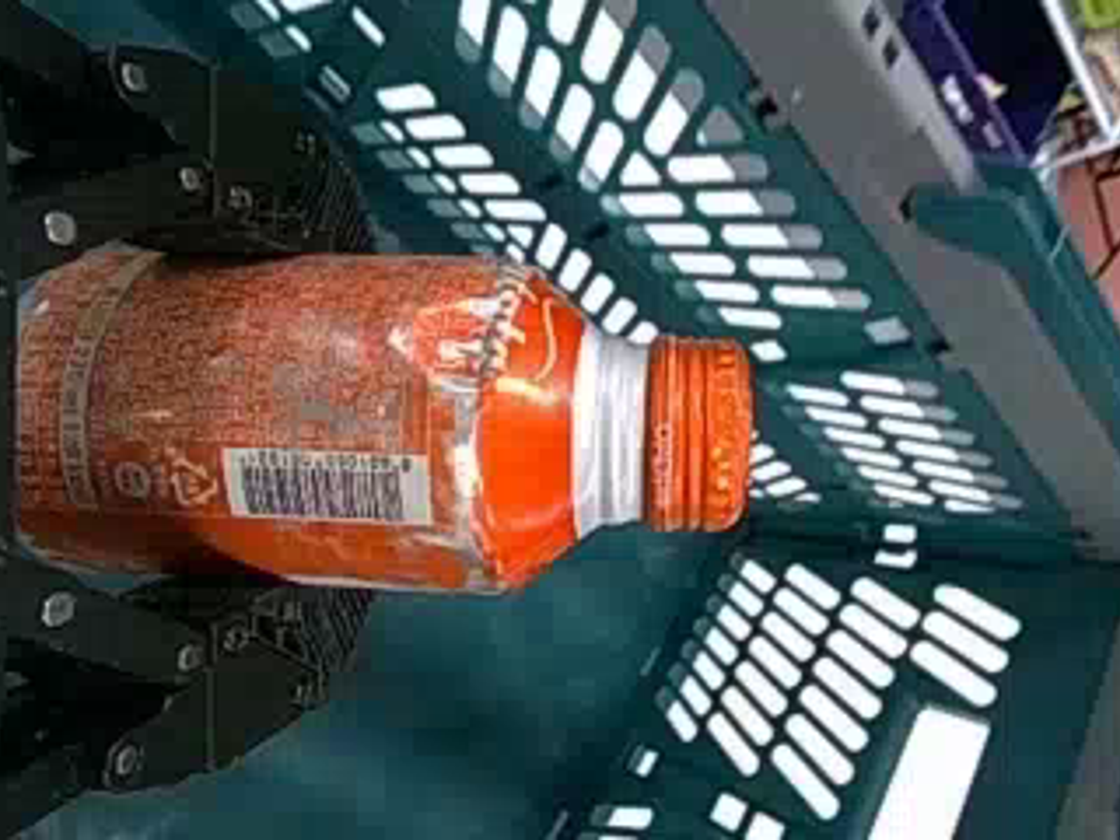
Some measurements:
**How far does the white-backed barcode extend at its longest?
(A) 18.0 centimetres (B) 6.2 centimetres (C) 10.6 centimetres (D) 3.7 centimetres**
(D) 3.7 centimetres

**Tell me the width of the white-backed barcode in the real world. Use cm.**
1.2 centimetres.

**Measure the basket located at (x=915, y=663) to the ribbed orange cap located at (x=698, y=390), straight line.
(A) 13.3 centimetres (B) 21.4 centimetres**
(B) 21.4 centimetres

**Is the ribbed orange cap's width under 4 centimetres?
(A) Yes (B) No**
(A) Yes

